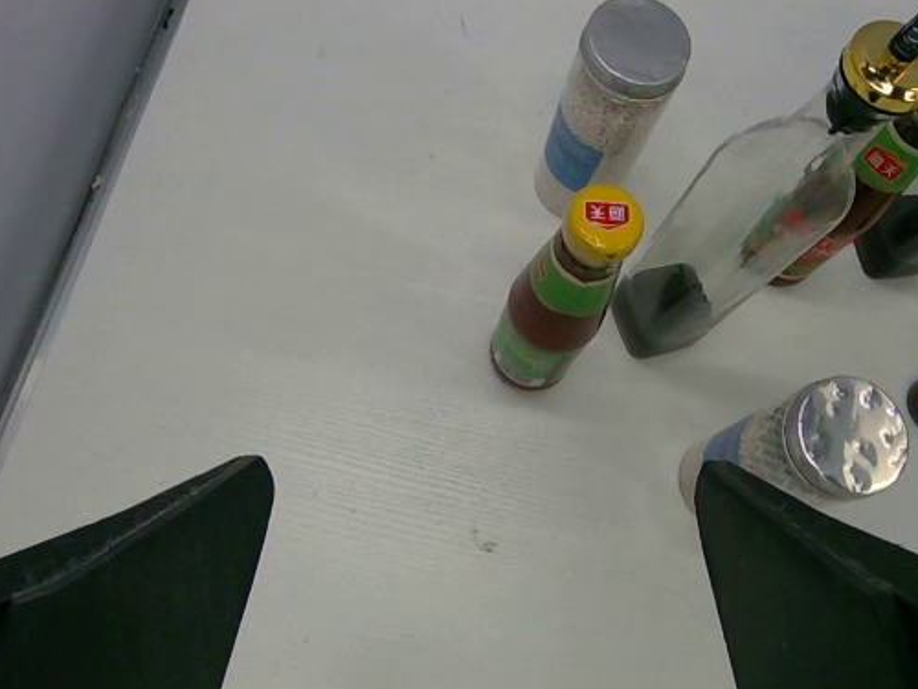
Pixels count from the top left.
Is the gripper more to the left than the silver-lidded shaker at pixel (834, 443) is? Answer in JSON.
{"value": true}
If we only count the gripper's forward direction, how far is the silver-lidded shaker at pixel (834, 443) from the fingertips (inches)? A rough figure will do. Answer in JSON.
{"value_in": 4}
